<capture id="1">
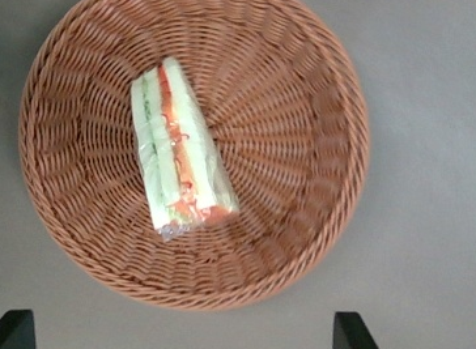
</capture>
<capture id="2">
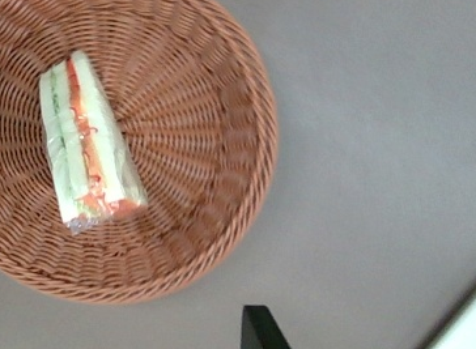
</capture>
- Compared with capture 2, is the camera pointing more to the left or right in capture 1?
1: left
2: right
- 1
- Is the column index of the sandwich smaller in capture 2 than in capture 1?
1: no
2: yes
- 2
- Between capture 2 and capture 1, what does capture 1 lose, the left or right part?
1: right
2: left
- 1
